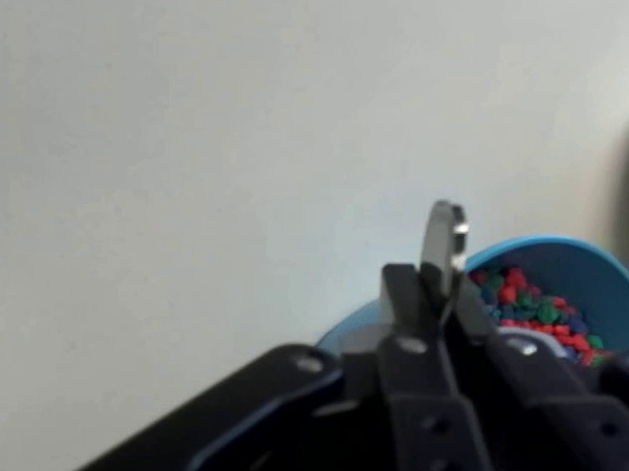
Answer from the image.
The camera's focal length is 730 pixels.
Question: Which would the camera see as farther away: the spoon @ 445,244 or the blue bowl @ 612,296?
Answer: the blue bowl

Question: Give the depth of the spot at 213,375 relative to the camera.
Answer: roughly 24.5 centimetres

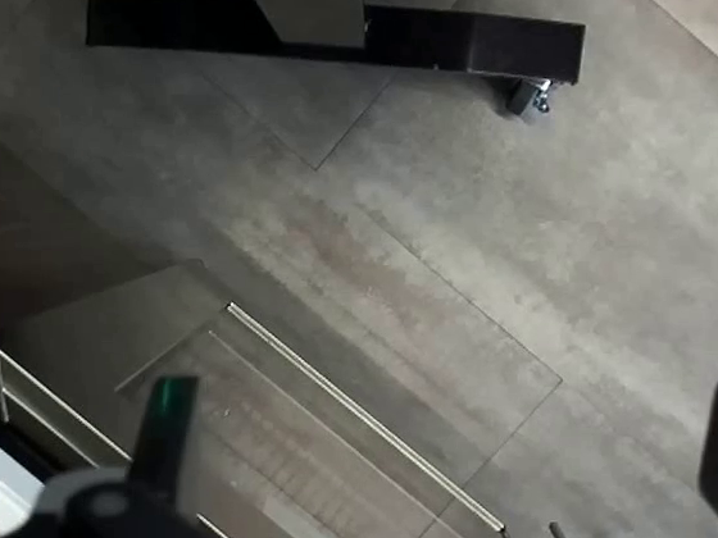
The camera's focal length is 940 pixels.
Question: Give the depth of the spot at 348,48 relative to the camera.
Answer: roughly 118.4 centimetres

